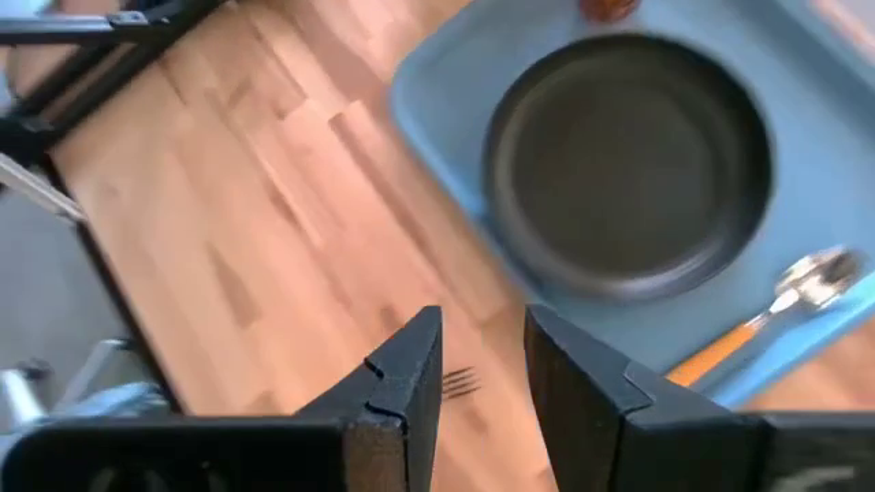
**Question:** Tap the fork at (460, 380) on its left side, camera view. Does the fork at (460, 380) end up closer or farther, relative to the deeper orange handle at (693, 368)?
**Answer:** Closer.

**Question:** A sideways reach starts at the deeper orange handle at (693, 368) and ends at the fork at (460, 380). Which image direction is that, left or right?
**Answer:** Left.

